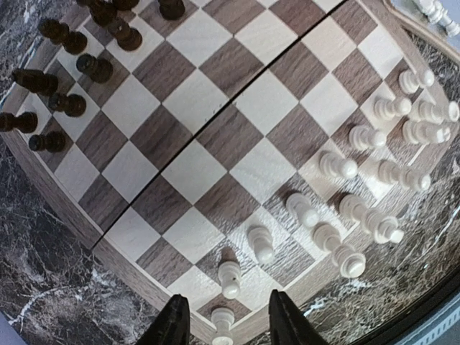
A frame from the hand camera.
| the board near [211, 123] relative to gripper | Left 0.4 inches, up 2.2 inches and forward 3.2 inches. |
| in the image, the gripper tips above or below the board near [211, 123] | Below. |
